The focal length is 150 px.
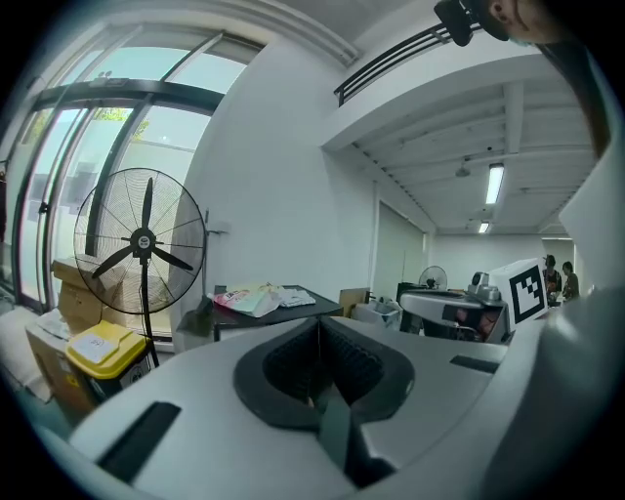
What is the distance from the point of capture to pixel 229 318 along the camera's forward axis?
45.7 cm

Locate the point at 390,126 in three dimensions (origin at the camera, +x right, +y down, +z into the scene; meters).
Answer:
(0.886, -1.418, 1.314)

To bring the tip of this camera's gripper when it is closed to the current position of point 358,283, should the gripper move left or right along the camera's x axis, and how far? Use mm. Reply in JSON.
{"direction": "right", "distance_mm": 624}

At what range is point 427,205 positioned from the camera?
3.129 meters

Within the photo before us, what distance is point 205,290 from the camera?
92.5 centimetres

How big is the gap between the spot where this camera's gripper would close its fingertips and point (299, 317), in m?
0.515

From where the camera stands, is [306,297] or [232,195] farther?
[232,195]

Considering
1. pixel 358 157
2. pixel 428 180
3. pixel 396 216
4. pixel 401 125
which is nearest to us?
pixel 401 125

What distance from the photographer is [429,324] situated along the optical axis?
0.147 m

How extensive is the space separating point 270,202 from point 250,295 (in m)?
0.913

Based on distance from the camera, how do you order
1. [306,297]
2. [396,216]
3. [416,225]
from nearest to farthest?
[306,297] < [396,216] < [416,225]

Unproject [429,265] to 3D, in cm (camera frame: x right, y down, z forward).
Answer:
(424.6, 63.6, 461.9)

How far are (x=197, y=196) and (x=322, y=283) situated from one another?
1415 mm

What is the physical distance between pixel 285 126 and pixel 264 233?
3.765ft

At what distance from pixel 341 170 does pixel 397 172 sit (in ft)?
3.966

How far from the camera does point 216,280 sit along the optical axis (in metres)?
0.987

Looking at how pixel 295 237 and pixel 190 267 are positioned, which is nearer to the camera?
pixel 190 267

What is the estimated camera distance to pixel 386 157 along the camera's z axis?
1882 mm

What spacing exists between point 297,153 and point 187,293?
1579 mm

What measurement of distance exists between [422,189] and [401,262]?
5.609 ft

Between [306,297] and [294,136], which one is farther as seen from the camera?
[294,136]

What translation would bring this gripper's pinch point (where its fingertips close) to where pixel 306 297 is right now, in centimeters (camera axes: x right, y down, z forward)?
(-5.0, 21.0, 65.2)

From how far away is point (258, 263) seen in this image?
1.182 m

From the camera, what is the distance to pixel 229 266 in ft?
3.436

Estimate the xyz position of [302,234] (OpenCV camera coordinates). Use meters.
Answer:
(-0.115, -0.128, 1.431)

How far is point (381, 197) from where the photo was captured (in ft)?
8.066

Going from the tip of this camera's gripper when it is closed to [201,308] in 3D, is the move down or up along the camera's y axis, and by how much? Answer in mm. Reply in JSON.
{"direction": "down", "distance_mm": 351}
